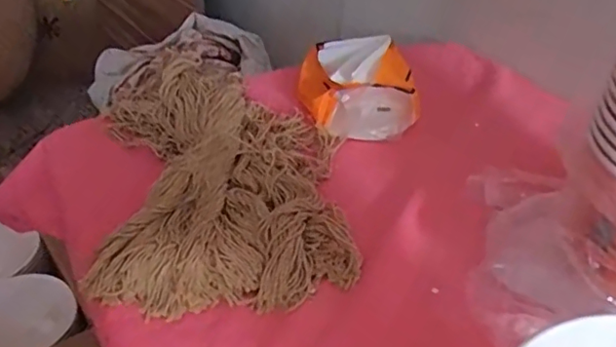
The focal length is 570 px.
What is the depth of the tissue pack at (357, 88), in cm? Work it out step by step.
Opposite edges: (297, 92), (417, 92)
Actual size ≈ 13.8 cm
Apparent size = 417 − 297 = 120 px
Distance from the camera = focal length × actual size / apparent size = 570 × 13.8 / 120 = 65.5 cm
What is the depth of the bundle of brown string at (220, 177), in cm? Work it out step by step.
Opposite edges: (205, 36), (205, 308)
Actual size ≈ 26.4 cm
Apparent size = 308 − 36 = 272 px
Distance from the camera = focal length × actual size / apparent size = 570 × 26.4 / 272 = 55.3 cm
